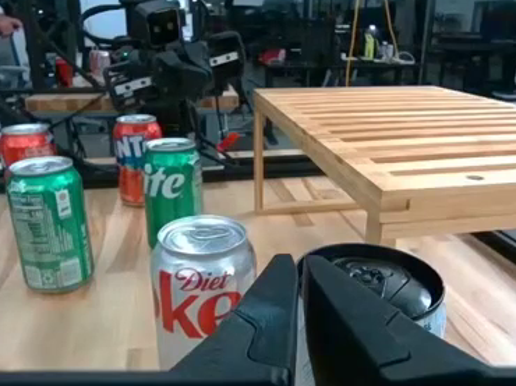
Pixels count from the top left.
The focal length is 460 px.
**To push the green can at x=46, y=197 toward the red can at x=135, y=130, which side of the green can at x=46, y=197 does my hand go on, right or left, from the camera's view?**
left

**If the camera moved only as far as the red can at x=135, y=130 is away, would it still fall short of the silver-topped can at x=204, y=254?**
no

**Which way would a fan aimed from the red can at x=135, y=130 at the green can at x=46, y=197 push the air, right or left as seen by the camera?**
left

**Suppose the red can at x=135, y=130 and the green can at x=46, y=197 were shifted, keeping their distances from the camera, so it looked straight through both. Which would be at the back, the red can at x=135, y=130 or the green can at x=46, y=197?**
the red can

